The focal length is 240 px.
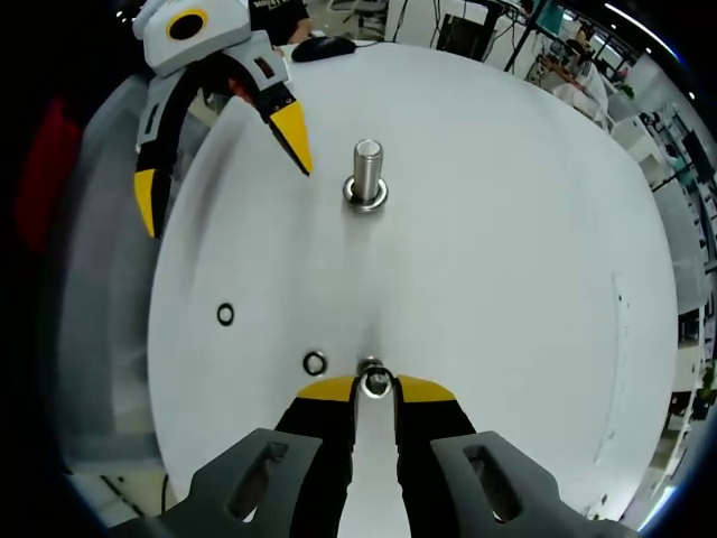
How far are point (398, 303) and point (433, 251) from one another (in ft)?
0.17

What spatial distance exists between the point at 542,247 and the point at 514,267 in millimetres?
52

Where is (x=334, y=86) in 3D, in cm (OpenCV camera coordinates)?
(-4.3, -25.1, 24.5)

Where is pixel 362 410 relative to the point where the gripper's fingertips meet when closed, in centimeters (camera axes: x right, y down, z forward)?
(-0.7, 4.1, 3.3)

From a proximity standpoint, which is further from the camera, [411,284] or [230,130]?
[230,130]

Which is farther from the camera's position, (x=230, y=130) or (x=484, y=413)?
(x=230, y=130)

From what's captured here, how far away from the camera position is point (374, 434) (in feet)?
0.51

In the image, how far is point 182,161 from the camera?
8.70 inches

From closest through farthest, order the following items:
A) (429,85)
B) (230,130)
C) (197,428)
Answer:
(197,428) < (230,130) < (429,85)

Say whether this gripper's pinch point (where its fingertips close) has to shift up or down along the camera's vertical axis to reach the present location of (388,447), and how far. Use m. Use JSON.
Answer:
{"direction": "down", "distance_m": 0.075}

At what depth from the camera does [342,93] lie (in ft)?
0.79

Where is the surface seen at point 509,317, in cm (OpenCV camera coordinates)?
(12.5, 3.8, 18.1)

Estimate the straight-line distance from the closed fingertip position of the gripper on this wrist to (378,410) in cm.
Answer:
5.4

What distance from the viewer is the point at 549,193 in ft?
0.72

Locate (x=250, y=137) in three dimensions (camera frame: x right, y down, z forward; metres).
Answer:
(-0.134, -0.158, 0.218)

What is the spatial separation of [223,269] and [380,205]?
5.69 inches

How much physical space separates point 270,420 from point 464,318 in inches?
6.98

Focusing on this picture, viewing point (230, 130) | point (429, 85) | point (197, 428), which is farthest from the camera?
point (429, 85)

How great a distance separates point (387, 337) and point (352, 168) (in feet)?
0.51

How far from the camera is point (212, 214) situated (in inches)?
7.59

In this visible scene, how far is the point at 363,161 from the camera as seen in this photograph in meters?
0.14

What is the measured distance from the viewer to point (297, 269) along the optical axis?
183 millimetres

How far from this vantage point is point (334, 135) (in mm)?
220

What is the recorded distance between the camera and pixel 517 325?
0.588 ft

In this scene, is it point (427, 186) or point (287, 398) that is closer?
point (287, 398)

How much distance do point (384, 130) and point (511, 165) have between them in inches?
6.10

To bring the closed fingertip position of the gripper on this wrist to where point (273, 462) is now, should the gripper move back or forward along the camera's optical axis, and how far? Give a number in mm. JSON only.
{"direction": "back", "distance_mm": 77}
